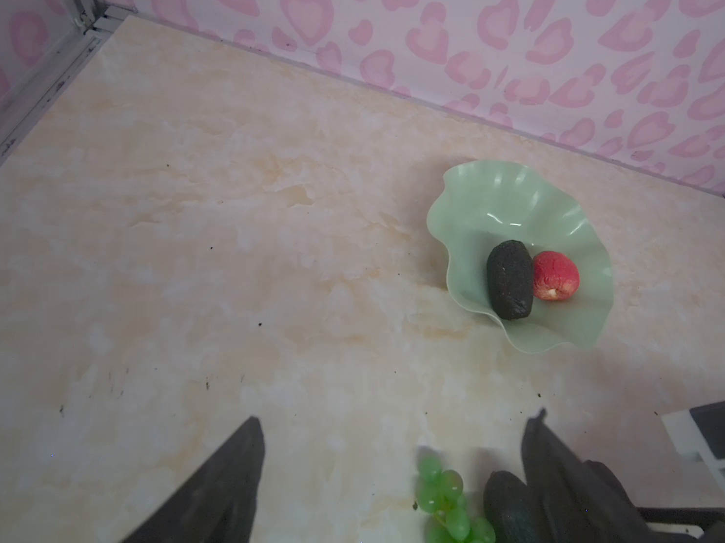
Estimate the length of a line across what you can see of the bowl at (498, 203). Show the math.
Real size ≈ 21.1 cm
Opposite edges: (440, 194), (606, 319)
Size in the image = √((606 − 440)² + (319 − 194)²) = 208 px
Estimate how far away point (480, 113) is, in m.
0.576
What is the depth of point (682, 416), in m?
0.241
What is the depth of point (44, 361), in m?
0.249
